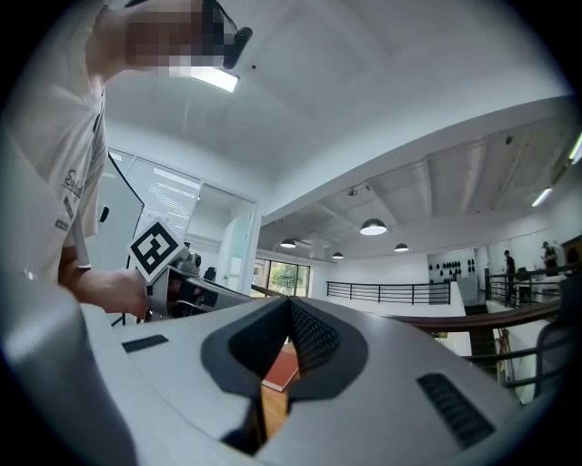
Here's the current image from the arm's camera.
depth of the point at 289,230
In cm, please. 584 cm
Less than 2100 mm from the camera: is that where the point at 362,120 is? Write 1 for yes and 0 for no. 1
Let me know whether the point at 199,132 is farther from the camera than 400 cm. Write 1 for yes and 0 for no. 0
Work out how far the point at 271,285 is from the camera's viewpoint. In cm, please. 587 cm
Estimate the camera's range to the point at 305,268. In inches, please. 278 in
